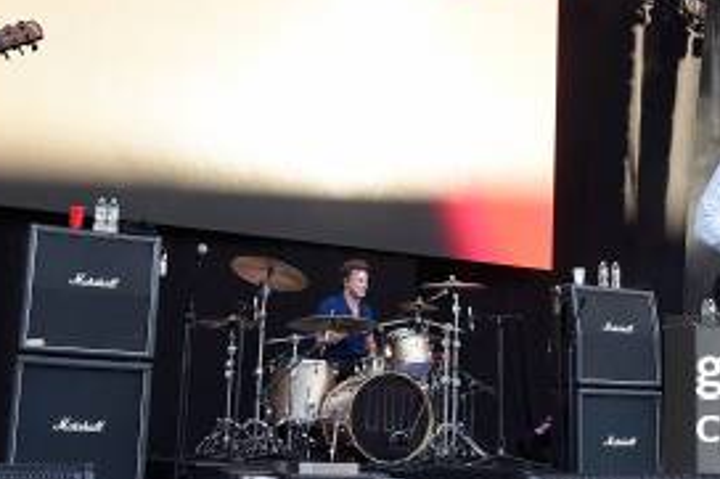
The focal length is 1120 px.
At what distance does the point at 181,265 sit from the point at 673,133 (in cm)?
416

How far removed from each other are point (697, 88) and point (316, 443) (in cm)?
494

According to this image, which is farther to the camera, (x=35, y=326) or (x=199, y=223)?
(x=199, y=223)

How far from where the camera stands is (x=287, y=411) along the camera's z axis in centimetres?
645

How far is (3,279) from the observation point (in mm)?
6875

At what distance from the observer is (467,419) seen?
798 cm

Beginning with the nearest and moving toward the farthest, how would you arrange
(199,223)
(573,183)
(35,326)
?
1. (35,326)
2. (199,223)
3. (573,183)

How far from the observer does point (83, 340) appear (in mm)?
4804

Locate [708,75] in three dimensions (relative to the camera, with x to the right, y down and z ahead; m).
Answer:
(3.16, -1.49, 9.82)

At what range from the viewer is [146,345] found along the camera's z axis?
4.94 meters

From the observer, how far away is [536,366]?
27.6 feet

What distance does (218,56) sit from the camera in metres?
7.21

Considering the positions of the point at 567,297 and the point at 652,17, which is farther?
the point at 652,17

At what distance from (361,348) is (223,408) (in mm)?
1245

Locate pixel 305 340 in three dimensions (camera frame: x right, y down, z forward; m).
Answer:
(-0.33, 0.64, 7.30)

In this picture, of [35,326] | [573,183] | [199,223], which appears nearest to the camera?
[35,326]

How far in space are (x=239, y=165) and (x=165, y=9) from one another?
1.06 m

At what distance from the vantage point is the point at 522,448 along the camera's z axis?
26.0 feet

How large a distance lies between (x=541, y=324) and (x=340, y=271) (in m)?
1.68

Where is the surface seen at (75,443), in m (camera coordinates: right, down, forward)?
(-1.13, 0.82, 4.73)

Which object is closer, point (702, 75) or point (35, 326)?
point (35, 326)

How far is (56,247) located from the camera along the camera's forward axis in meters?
4.80

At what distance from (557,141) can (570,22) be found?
1.00m
